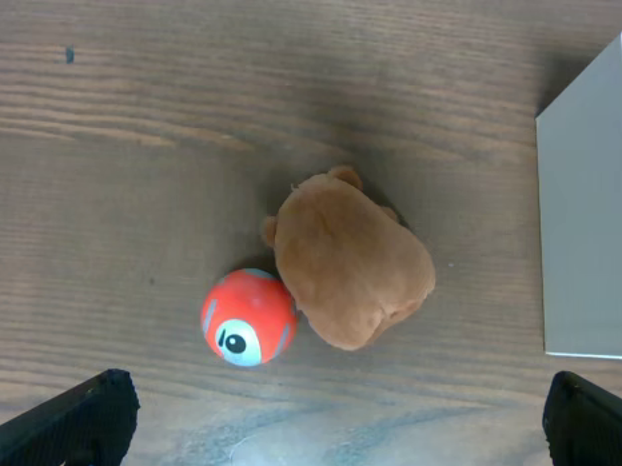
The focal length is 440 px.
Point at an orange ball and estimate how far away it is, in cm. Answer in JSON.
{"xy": [248, 305], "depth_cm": 25.0}
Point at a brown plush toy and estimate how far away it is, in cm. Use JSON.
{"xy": [355, 269], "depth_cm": 22.8}
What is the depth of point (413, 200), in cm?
32.8
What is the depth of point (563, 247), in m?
0.294
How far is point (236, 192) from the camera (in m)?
0.322
